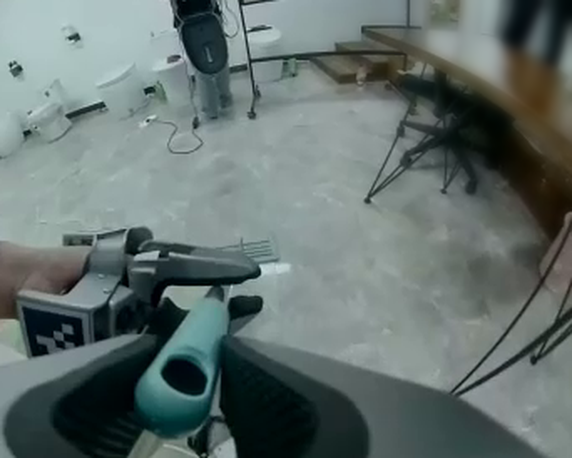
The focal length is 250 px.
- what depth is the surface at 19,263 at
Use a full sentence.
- From the viewpoint of this photo, the surface at 19,263 is 0.120m away.
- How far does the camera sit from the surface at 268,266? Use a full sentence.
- The surface at 268,266 has a depth from the camera of 1.042m.
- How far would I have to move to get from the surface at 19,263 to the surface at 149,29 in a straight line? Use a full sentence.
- In the real scene, the surface at 19,263 and the surface at 149,29 are separated by 3.491m, point to point.
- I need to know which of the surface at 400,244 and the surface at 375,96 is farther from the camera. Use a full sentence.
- Of the surface at 400,244 and the surface at 375,96, the one with the larger depth is the surface at 375,96.
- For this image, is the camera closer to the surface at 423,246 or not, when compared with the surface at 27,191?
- yes
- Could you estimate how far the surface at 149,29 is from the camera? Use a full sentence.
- The surface at 149,29 appears at a camera distance of 2.215m.
